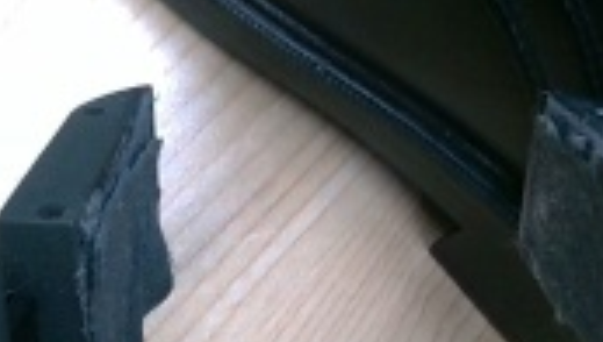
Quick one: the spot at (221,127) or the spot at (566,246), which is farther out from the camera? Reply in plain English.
For the spot at (566,246) versus the spot at (221,127), the deeper object is the spot at (221,127).
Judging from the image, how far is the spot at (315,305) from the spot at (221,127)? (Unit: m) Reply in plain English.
The Euclidean distance from the spot at (315,305) to the spot at (221,127) measures 0.040 m.
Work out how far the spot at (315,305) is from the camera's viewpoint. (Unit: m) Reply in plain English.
The camera's distance to the spot at (315,305) comes out to 0.149 m.
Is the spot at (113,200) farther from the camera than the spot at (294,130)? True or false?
False
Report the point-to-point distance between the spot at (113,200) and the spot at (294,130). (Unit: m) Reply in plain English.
Measured in 3D, the distance from the spot at (113,200) to the spot at (294,130) is 0.083 m.
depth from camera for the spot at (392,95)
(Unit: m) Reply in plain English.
As far as I can tell, the spot at (392,95) is 0.143 m from the camera.
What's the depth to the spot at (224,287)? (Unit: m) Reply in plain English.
Looking through the camera, the spot at (224,287) is about 0.144 m away.
